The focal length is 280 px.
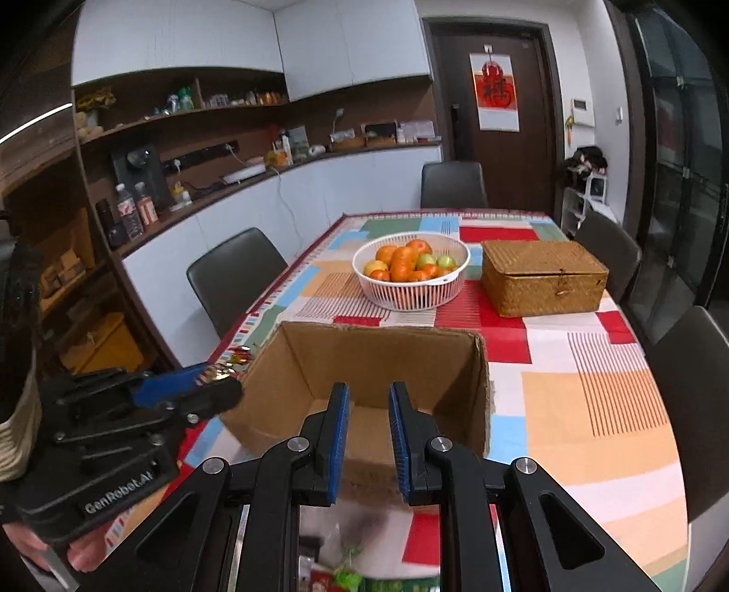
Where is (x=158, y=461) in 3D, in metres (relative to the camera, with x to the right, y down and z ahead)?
(-0.067, 0.052, 0.062)

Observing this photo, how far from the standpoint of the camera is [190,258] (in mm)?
981

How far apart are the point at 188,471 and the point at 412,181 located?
190.7cm

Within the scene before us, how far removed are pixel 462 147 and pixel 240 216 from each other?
1745 mm

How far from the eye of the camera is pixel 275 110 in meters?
1.879

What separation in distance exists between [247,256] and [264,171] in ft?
2.366

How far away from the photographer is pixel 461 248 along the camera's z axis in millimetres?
609

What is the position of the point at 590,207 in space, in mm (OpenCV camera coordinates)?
(1544, -646, 1414)

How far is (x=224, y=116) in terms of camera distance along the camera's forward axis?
4.666ft

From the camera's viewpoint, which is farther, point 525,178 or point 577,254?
point 525,178

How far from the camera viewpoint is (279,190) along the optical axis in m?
1.511

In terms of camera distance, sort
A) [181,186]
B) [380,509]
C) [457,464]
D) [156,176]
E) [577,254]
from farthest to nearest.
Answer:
[181,186] → [156,176] → [577,254] → [380,509] → [457,464]

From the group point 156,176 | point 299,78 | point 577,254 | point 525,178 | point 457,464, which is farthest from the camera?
point 525,178

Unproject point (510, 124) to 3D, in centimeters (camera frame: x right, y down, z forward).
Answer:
(112.9, -136.9, 171.1)

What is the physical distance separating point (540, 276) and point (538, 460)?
0.309 metres

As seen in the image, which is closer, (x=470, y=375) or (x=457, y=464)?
(x=457, y=464)

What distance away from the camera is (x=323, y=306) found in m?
0.616

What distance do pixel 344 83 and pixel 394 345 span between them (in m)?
1.925

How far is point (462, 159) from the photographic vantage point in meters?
2.008

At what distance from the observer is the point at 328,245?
0.934 m

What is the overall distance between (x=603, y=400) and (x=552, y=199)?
7.141ft

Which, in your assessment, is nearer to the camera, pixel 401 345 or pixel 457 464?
pixel 457 464

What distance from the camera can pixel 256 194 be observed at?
133.7 centimetres
